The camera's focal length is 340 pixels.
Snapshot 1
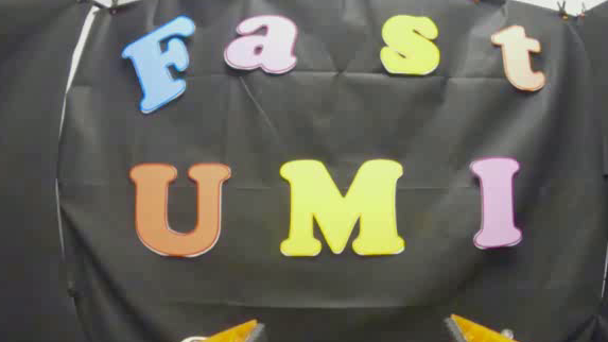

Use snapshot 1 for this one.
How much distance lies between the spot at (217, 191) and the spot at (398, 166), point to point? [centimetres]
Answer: 49.1cm
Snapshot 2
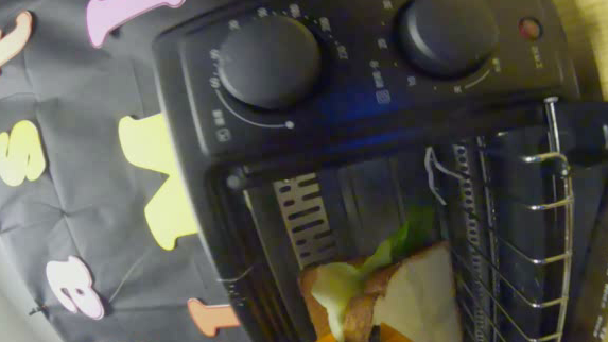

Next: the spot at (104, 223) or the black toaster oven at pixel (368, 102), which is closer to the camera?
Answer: the black toaster oven at pixel (368, 102)
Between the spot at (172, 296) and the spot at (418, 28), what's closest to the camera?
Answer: the spot at (418, 28)
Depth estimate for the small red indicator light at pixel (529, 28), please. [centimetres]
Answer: 10.6cm
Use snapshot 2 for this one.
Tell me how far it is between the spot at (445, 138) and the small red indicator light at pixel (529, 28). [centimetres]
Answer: 6.9cm
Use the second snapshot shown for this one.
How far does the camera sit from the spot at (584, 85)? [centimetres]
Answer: 12.3cm
